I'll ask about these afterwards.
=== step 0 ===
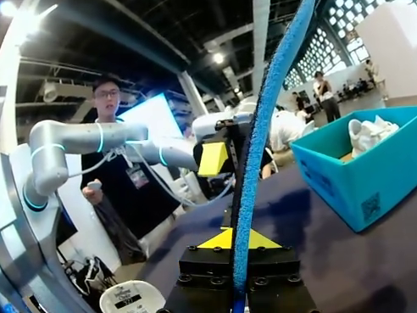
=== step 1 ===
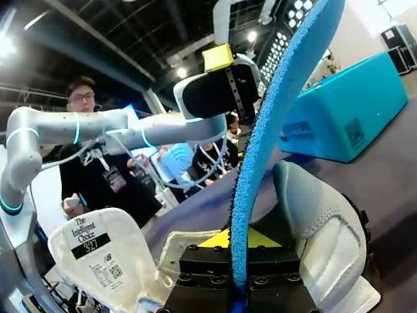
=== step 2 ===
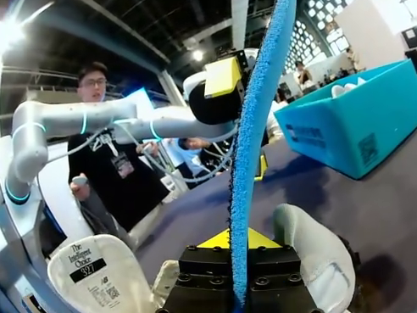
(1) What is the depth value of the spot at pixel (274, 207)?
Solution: Along the camera's viewing axis, the spot at pixel (274, 207) is 1 ft out.
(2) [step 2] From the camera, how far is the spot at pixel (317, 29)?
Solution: The distance from the camera to the spot at pixel (317, 29) is 15 ft.
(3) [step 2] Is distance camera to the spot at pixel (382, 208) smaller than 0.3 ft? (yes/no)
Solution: No.
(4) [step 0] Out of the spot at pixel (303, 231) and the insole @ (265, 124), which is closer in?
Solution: Of the spot at pixel (303, 231) and the insole @ (265, 124), the one in front from the camera's view is the insole @ (265, 124).
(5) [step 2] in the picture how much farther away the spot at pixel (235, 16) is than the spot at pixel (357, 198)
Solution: Subtracting the depth of the spot at pixel (357, 198) from that of the spot at pixel (235, 16) gives 15 ft.
